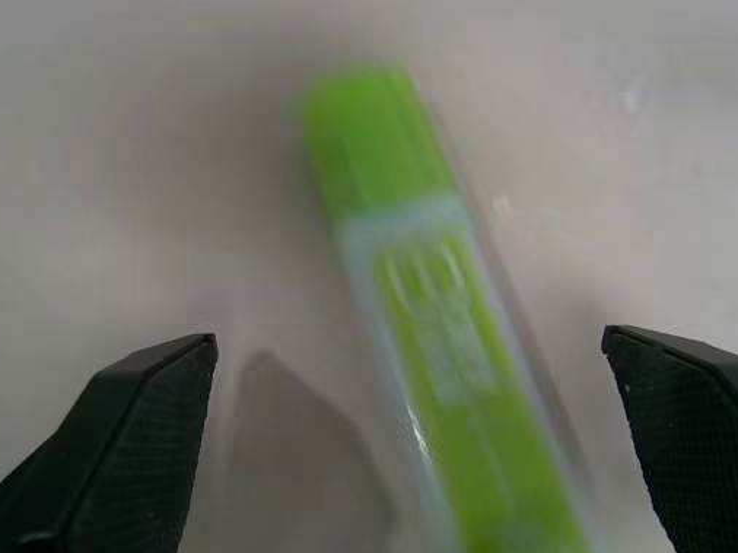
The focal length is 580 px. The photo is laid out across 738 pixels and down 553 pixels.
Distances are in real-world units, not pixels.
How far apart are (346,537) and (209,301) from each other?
53 millimetres

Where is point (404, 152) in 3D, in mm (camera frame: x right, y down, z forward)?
(7, -25, 119)

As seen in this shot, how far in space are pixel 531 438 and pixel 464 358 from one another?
0.018 meters

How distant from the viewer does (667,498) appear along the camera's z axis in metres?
0.081

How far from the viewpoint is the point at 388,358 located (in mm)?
110

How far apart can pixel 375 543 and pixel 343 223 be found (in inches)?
2.47

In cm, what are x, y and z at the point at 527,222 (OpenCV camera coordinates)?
(3.4, -1.1, 12.4)

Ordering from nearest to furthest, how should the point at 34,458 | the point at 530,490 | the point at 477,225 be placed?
the point at 34,458, the point at 530,490, the point at 477,225

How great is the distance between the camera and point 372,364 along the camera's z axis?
0.117m

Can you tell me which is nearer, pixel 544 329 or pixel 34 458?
pixel 34 458

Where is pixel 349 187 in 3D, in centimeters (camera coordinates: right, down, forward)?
(-0.4, -1.8, 11.9)

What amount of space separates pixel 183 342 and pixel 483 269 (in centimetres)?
6.1

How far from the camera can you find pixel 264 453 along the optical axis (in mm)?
109

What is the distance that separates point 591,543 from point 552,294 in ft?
0.155

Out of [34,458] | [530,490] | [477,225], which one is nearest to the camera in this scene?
[34,458]

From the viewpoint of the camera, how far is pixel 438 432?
99mm

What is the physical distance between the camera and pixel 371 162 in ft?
0.385

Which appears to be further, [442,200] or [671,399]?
[442,200]

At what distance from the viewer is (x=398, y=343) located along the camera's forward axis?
10.6cm

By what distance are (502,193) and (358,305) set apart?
0.040 m

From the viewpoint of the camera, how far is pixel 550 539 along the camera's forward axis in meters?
0.092

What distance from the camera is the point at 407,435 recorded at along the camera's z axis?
0.112 meters

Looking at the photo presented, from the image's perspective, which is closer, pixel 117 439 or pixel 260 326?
pixel 117 439
